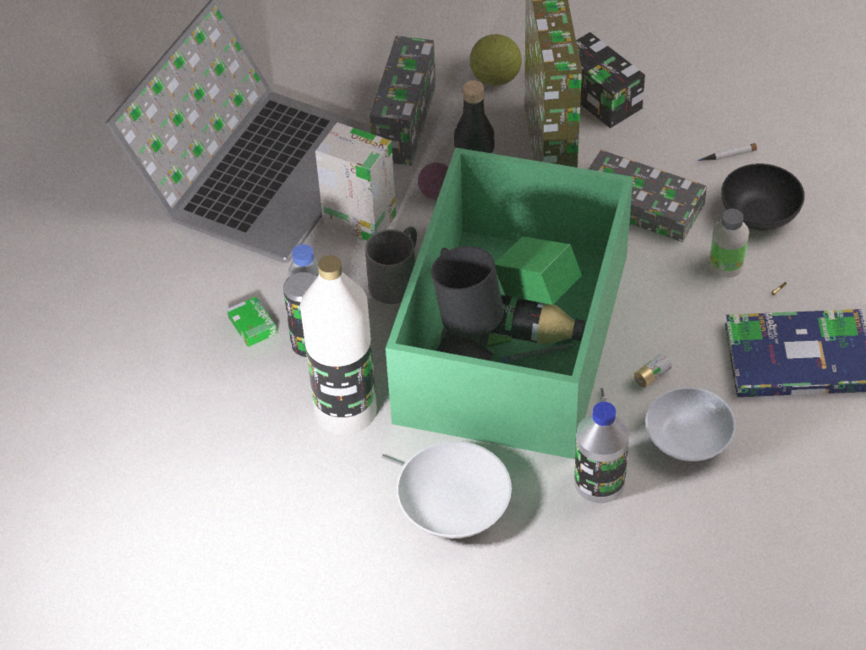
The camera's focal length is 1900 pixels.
Has the bottle at <338, 350> got more than 500 centimeters of space between it and the camera? Reply YES or NO.
NO

Depth of the box at <404, 96> from the viewer, in cm?
292 centimeters

I'd like the distance from the camera to the surface at <543, 126>. Report lengths in cm.
277 centimeters

Could you estimate how far the bowl at <764, 195> is from the camera, in cm?
290 centimeters

What distance is the surface at <463, 357> from the camera at, in cm?
251 centimeters

Compute the depth of the surface at <173, 56> in camera coordinates. Report lengths in cm.
290 centimeters

Give the depth of the surface at <620, 171> relative to the camera. Report lengths in cm.
289 centimeters

How far does the camera sit from the surface at <49, 514>, in cm?
258 centimeters

